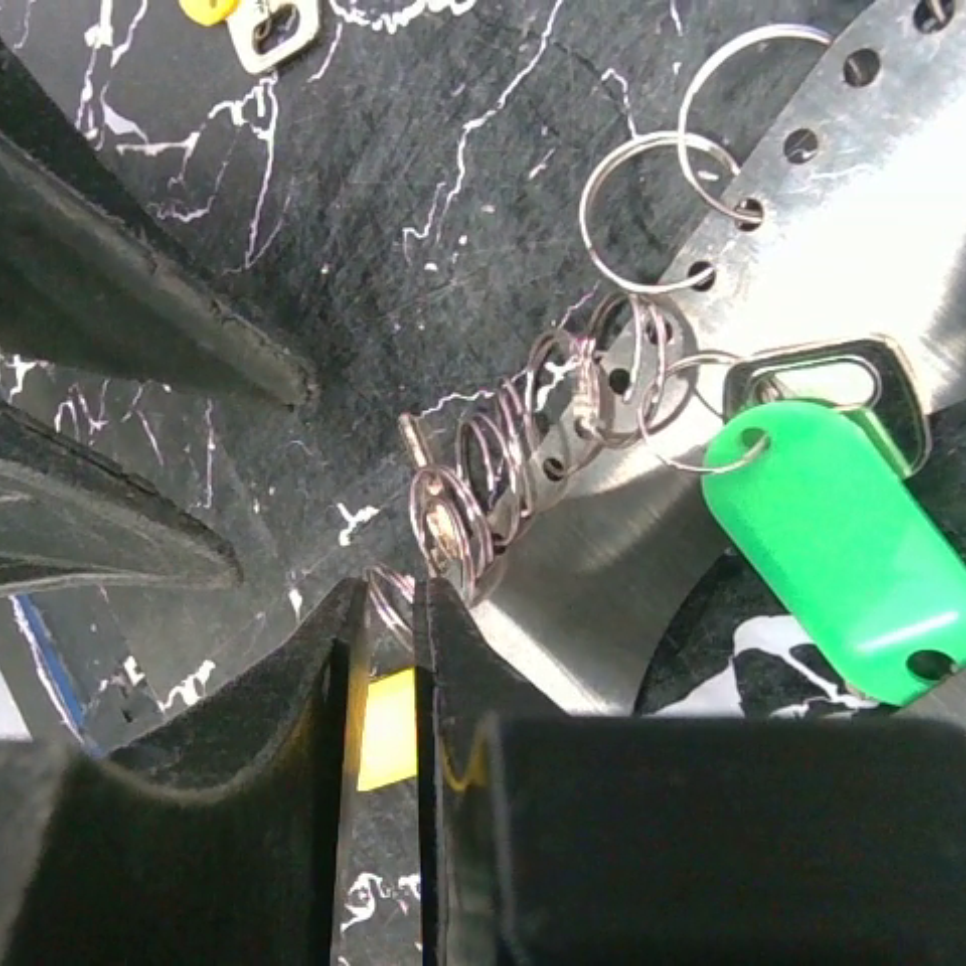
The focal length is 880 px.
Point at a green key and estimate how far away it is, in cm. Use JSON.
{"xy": [824, 522], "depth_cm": 11.4}
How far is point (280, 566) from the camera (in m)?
0.218
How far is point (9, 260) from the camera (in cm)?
16.3
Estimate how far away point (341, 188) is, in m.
0.172
